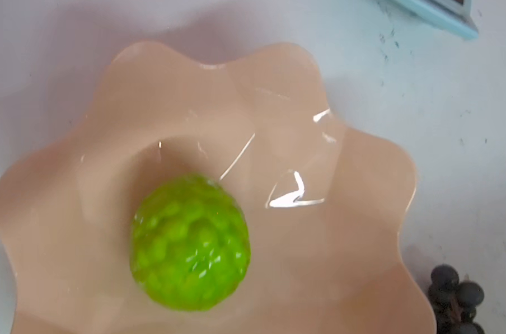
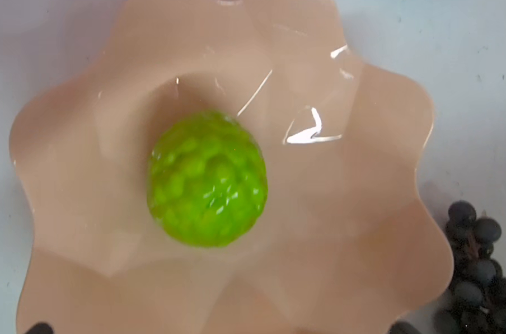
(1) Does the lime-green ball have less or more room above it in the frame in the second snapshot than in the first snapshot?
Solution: Less
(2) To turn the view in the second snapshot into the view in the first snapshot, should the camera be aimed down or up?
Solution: Up
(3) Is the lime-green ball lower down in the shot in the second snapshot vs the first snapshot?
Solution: No
